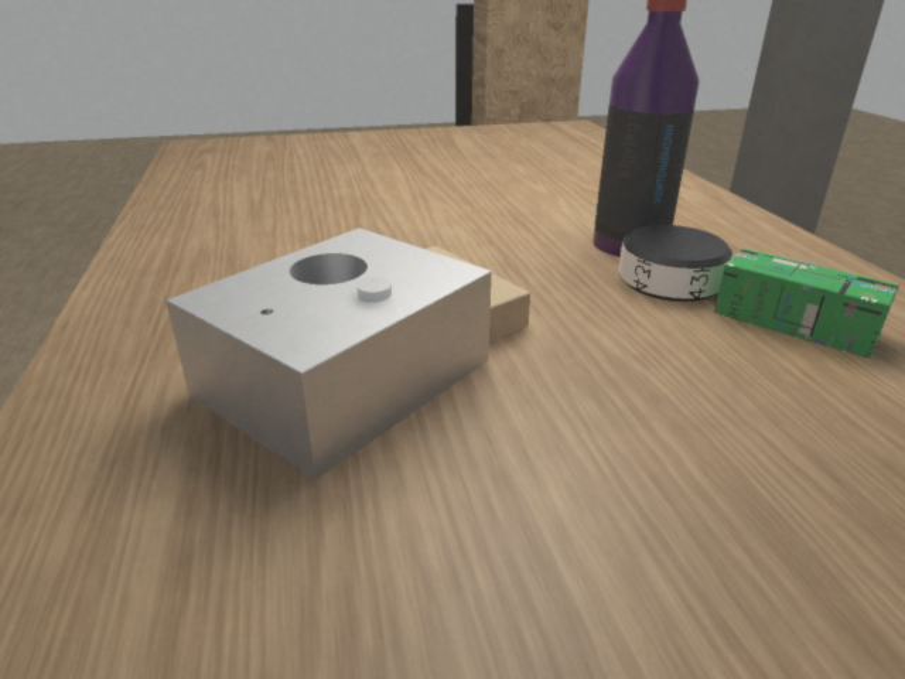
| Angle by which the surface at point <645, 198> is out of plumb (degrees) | 0 |
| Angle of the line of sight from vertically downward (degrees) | 60 |
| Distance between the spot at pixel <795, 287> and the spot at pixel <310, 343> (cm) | 33.3 |
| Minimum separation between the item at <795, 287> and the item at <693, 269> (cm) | 0.6 |
